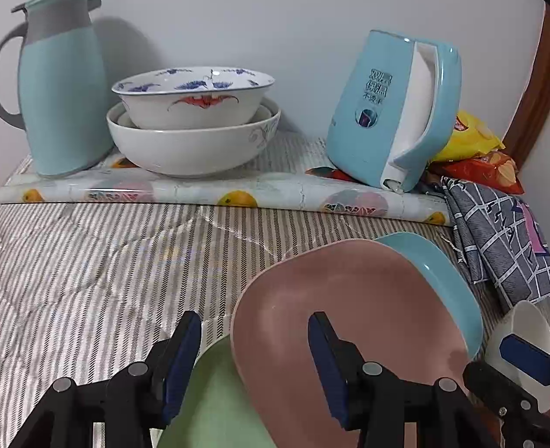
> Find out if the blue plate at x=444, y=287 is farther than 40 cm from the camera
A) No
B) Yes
A
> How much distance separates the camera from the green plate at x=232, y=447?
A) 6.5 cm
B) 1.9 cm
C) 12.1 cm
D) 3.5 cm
C
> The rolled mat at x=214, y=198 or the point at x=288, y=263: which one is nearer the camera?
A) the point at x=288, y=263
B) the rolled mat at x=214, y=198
A
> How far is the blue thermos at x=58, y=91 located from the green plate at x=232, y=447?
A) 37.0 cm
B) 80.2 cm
A
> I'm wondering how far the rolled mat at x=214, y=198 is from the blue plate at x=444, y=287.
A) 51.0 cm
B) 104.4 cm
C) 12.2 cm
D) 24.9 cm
D
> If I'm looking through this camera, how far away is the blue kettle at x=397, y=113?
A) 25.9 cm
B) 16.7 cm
A
